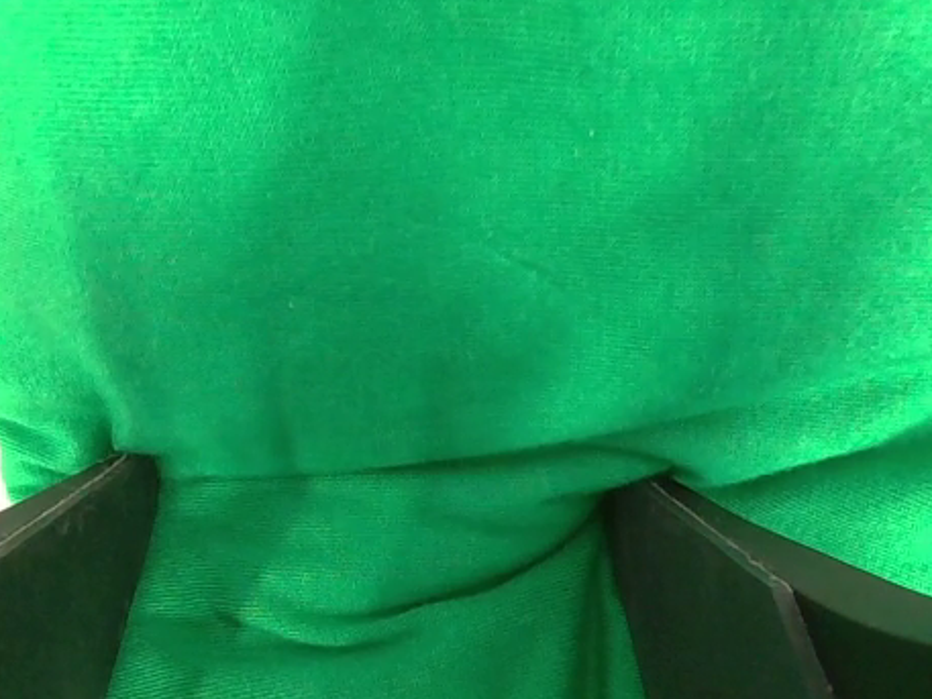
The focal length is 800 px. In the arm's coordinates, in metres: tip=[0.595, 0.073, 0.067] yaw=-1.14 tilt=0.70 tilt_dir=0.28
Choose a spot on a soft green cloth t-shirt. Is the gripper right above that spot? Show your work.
Soft green cloth t-shirt: at (437, 214)
Spot straight below the gripper: (369, 472)
Offset right in the picture: about 0.007 m
Offset up in the picture: about 0.046 m
Picture right, in the arm's axes = (cos(yaw), sin(yaw)) = (cos(-1.14), sin(-1.14)) = (0.418, -0.909)
Picture up, in the arm's axes = (-sin(yaw), cos(yaw)) = (0.909, 0.418)
Move = offset right * picture right + offset up * picture up = 0.007 * (0.418, -0.909) + 0.046 * (0.909, 0.418) = (0.045, 0.013) m
Target = tip + move = (0.595, 0.073) + (0.045, 0.013) = (0.640, 0.086) m
Distance to move = sqrt(0.045^2 + 0.013^2) = 0.047 m
Lined up (within 0.02 m)? 0.047 >= 0.02, so no
